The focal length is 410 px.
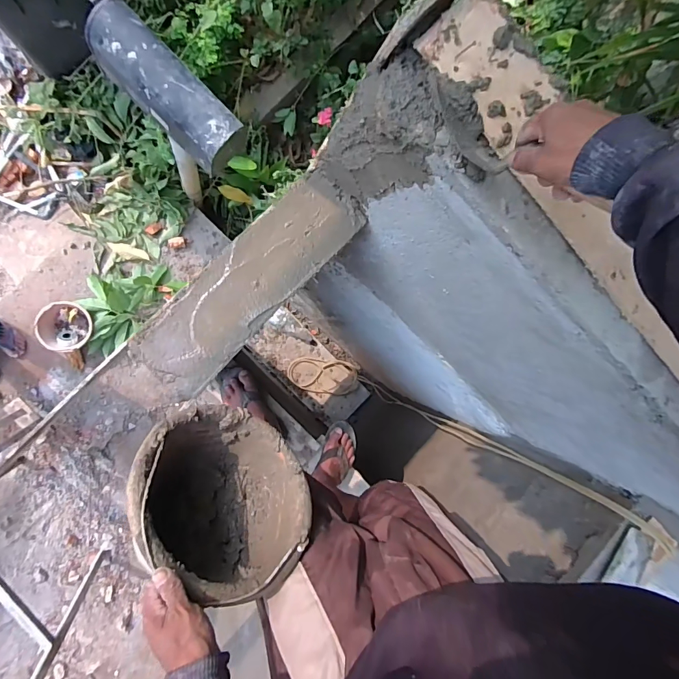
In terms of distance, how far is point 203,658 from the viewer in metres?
0.380

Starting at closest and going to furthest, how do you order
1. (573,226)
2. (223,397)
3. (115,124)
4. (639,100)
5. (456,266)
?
(573,226) < (456,266) < (223,397) < (639,100) < (115,124)

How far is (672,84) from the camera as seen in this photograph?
1379 mm

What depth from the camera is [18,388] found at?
2148 mm

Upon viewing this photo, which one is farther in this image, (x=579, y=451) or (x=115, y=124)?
(x=115, y=124)

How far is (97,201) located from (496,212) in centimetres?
243.0

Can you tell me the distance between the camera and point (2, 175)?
2152mm

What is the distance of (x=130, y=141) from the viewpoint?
208.4cm

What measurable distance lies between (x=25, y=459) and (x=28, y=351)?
596mm

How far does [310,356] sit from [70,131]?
1.743 meters

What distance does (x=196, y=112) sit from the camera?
3.906 ft

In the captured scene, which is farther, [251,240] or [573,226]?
[251,240]

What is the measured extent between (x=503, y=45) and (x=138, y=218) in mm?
2245

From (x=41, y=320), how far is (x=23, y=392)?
0.457m

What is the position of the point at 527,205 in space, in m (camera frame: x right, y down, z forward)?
(0.236, -0.169, 0.521)

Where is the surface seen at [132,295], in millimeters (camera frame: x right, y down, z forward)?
(-1108, -235, 2116)

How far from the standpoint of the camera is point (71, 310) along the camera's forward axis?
209.1 cm

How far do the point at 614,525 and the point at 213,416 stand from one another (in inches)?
39.74

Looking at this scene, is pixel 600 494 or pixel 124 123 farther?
pixel 124 123

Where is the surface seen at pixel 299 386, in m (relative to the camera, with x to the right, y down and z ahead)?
(-0.249, 0.287, 2.499)

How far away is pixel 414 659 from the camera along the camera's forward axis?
0.319 meters

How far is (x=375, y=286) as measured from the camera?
1.106 metres

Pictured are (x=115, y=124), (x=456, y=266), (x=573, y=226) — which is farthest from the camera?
(x=115, y=124)
